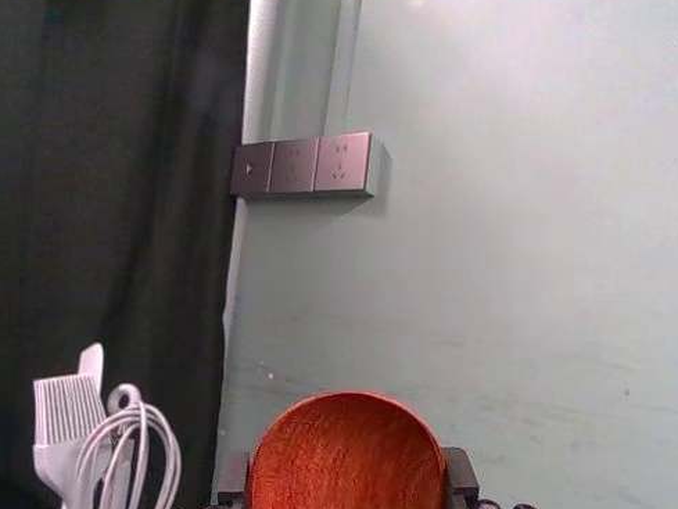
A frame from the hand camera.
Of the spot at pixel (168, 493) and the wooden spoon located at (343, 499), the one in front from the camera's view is the wooden spoon located at (343, 499).
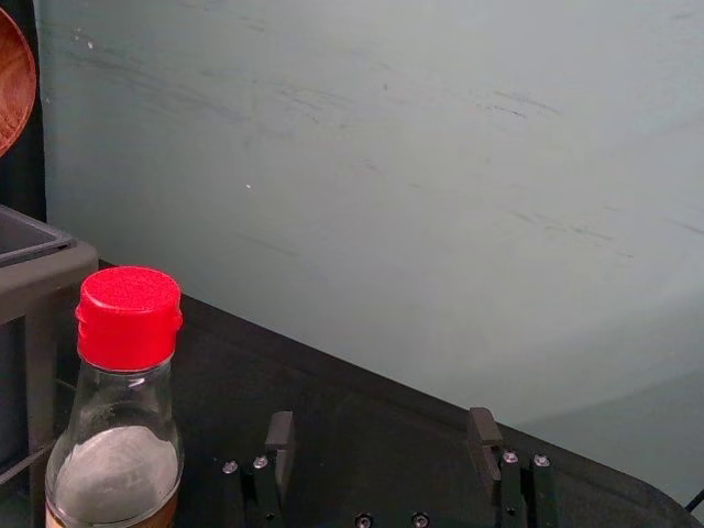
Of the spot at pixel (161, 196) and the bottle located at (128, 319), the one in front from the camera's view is the bottle located at (128, 319).
